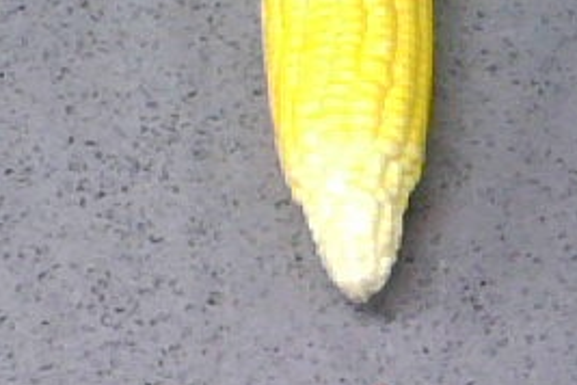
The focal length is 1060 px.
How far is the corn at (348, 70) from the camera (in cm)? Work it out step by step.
Real span ≈ 4.4 cm
Opposite edges: (267, 73), (433, 68)
Apparent span = √((433 − 267)² + (73 − 68)²) = 166 px
Distance from the camera = focal length × real span ÷ apparent span = 1060 × 4.4 ÷ 166 = 28.1 cm
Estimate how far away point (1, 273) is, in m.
0.29
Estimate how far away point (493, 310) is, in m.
0.28
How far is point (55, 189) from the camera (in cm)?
30.3
